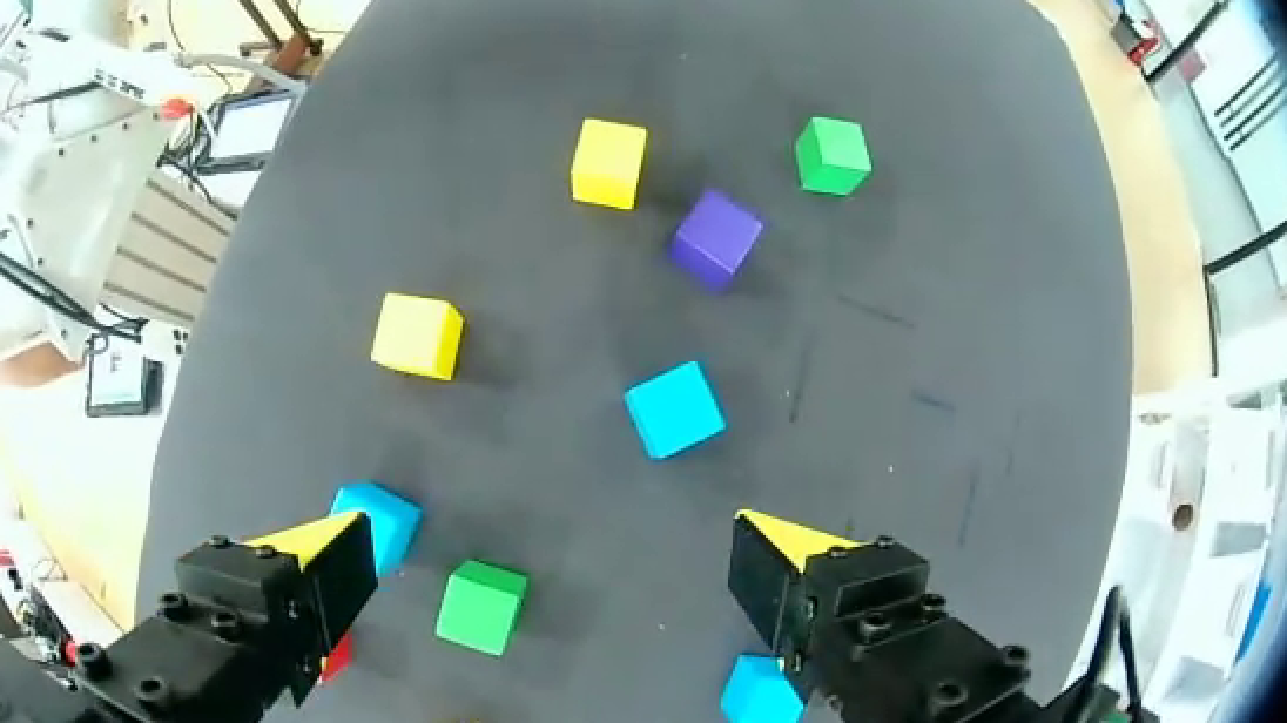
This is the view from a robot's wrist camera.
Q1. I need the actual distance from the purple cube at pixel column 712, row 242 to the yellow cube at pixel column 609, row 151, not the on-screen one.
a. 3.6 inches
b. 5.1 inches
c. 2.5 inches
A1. c. 2.5 inches

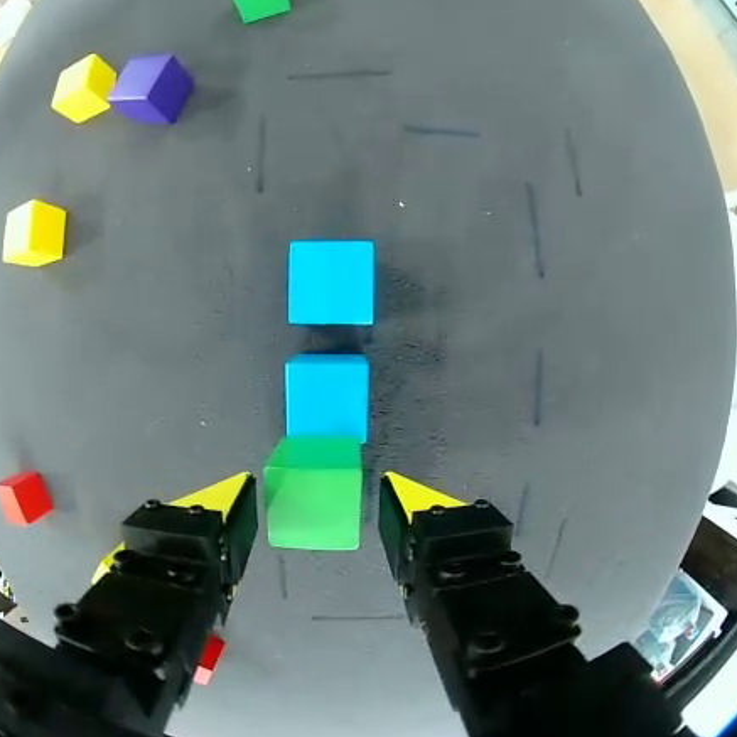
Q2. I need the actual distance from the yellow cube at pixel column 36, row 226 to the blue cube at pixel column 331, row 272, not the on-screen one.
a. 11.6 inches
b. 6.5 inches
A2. b. 6.5 inches

